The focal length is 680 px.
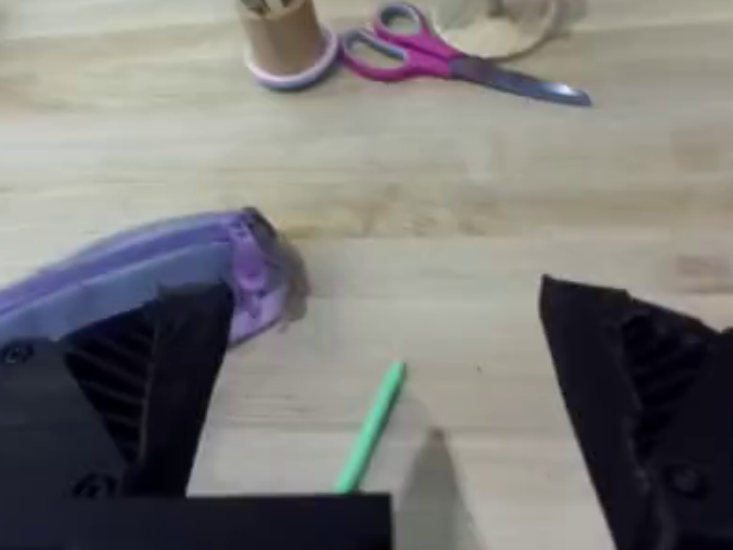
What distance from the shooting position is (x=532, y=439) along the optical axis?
400 millimetres

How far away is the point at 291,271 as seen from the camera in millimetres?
479

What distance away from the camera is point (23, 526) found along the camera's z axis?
0.343ft

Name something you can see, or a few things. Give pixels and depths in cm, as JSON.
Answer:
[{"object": "green pen", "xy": [372, 423], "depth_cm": 41.6}, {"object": "wooden cup", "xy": [276, 21], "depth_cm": 49.6}, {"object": "bag", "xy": [115, 289], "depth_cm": 39.9}]

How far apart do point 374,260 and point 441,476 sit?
5.92 inches

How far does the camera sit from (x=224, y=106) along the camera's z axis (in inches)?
21.98

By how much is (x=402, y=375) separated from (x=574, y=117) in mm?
228

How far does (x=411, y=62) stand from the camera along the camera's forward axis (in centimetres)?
52.7

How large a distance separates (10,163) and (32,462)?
53.7 centimetres

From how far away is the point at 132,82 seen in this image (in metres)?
0.592

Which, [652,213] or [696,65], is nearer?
[652,213]

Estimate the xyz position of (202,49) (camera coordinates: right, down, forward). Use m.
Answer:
(-0.145, -0.200, 0.593)

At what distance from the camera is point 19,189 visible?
563mm

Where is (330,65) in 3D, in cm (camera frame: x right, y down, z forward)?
(-3.0, -17.4, 55.4)

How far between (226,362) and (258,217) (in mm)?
100

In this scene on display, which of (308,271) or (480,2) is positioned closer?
(308,271)

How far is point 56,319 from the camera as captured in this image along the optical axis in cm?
40.1

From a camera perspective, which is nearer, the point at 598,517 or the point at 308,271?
the point at 598,517
